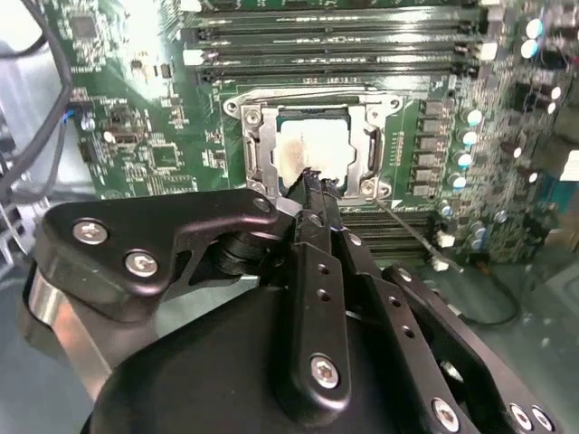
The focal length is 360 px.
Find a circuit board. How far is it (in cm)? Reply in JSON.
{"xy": [422, 103], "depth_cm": 20.4}
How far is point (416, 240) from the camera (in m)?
0.248
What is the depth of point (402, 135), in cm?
21.5
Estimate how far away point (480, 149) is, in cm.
21.9
